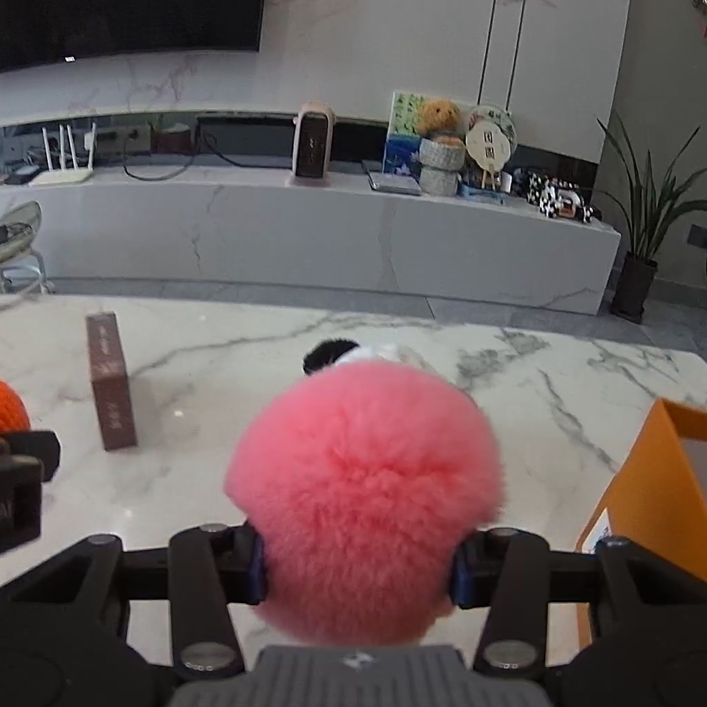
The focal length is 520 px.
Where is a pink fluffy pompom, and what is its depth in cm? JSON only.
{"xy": [363, 493], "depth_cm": 9.6}
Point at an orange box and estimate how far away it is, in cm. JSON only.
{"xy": [666, 500], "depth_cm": 18.5}
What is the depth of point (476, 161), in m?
1.47
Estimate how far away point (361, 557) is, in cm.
9.3
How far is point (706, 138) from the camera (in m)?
1.54
